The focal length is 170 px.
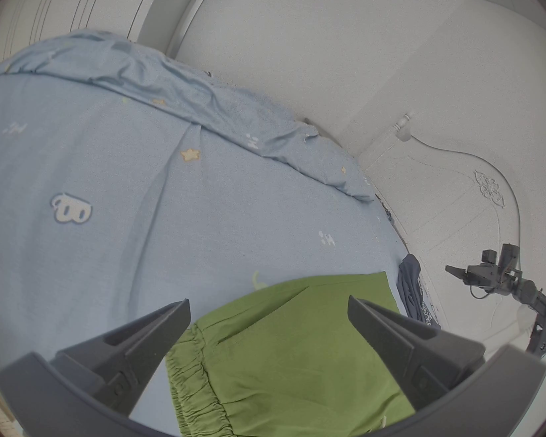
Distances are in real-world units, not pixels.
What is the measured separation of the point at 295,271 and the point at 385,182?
3.460 feet

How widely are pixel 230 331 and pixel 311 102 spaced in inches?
62.59

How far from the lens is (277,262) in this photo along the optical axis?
235 mm

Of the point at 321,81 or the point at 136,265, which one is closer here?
the point at 136,265

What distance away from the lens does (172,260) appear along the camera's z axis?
0.154 meters

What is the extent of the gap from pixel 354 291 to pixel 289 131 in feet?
1.482

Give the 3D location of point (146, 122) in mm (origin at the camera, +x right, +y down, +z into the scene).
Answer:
(-225, -171, 236)

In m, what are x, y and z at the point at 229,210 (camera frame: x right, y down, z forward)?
(-0.061, -0.012, 0.240)

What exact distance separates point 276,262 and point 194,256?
4.37 inches

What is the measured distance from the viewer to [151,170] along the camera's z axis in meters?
0.194

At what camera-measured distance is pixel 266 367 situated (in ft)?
0.424

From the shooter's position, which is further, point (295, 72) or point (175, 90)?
point (295, 72)

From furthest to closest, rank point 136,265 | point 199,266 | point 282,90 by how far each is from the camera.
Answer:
point 282,90 > point 199,266 > point 136,265

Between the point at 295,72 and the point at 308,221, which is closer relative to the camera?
the point at 308,221

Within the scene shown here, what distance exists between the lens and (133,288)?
117mm

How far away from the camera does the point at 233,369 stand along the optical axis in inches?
4.43

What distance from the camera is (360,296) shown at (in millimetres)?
294

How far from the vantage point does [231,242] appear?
209mm

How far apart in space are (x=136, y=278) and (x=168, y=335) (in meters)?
0.097

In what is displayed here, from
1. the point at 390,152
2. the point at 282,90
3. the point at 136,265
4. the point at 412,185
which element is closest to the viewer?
the point at 136,265

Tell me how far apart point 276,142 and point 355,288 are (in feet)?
1.254

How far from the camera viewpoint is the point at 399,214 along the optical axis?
2.865ft

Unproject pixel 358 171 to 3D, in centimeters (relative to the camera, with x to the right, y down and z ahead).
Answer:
(38.1, -20.7, 70.6)
